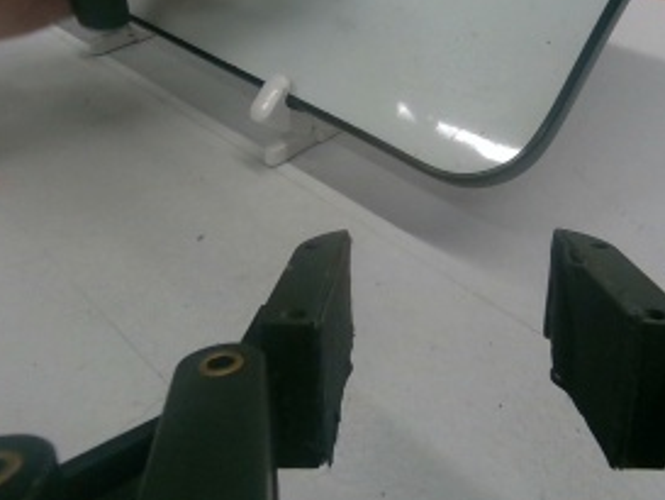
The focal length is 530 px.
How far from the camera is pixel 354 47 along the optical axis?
8.49 inches

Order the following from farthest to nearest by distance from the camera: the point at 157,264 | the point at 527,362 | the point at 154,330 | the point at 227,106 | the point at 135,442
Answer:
the point at 227,106
the point at 157,264
the point at 154,330
the point at 527,362
the point at 135,442

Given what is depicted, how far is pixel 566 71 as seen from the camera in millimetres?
166

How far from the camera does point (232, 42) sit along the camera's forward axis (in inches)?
10.04

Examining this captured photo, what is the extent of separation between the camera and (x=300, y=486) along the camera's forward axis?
0.489ft

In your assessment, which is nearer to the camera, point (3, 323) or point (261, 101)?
point (3, 323)

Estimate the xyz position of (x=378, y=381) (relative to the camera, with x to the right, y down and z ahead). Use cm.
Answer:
(1.5, 4.2, 16.8)

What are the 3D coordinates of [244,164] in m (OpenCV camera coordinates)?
(-0.039, -0.040, 0.252)

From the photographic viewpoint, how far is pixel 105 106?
29.9cm

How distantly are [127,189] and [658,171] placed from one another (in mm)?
238

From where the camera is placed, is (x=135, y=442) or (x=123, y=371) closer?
(x=135, y=442)

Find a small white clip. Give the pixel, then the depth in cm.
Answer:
[271, 103], 22.6 cm

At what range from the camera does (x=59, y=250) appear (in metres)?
0.226

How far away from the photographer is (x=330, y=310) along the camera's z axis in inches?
3.19

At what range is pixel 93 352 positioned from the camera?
18.9 centimetres

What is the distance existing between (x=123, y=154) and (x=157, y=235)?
0.208 feet

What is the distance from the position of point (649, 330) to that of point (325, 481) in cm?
10.8

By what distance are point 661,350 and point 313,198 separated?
0.176 metres
